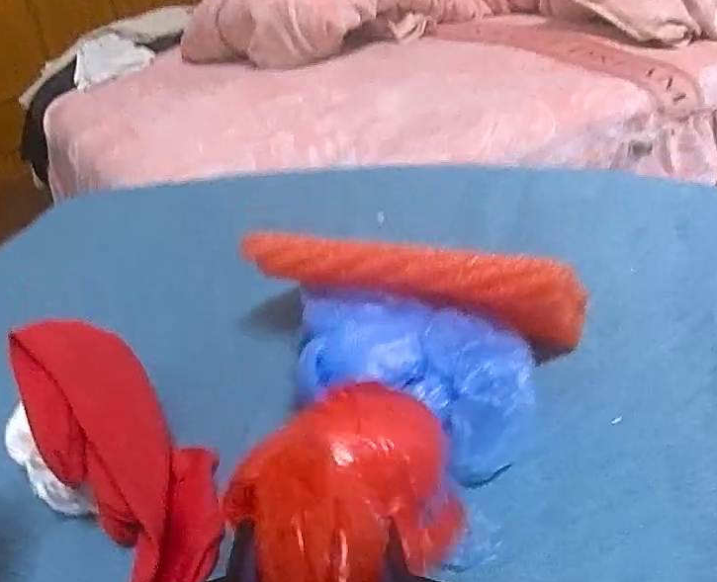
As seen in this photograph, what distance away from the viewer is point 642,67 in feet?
2.506

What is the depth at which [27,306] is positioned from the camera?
356mm

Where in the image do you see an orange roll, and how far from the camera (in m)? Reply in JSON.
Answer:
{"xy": [412, 280], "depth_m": 0.214}

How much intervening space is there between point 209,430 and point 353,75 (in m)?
0.701

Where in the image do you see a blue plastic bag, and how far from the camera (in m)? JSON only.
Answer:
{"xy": [412, 369], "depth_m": 0.196}

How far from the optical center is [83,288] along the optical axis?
1.176ft

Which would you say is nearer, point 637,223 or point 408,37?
point 637,223

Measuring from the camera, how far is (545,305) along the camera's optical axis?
196 mm

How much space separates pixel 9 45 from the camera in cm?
237.9

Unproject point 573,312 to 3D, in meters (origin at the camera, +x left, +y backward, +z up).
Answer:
(-0.077, -0.210, -0.006)

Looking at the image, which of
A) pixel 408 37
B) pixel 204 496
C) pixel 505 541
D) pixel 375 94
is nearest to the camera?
pixel 505 541

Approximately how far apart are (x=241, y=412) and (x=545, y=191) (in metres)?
0.222

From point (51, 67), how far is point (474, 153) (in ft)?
4.598

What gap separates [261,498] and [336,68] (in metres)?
0.857

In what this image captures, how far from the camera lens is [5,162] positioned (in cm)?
262.0

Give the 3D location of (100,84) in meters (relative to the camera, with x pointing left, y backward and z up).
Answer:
(0.596, -1.298, 0.510)

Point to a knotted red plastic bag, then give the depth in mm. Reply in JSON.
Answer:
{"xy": [339, 498], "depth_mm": 114}

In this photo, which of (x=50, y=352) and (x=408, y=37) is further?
(x=408, y=37)

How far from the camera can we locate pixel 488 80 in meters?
0.738

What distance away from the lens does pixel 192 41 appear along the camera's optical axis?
1172 mm

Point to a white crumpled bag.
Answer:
(39, 468)
